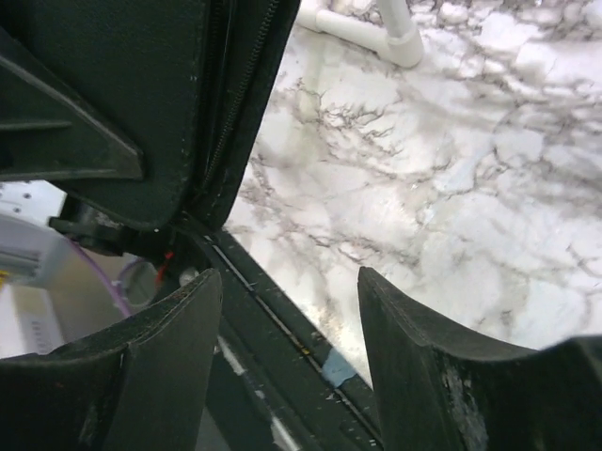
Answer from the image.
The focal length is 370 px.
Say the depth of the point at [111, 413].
The depth is 6.2 centimetres.

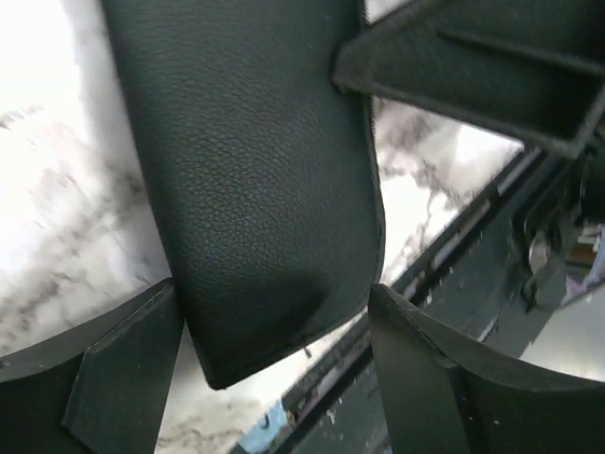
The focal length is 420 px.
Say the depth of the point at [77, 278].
The depth is 12.9 centimetres.

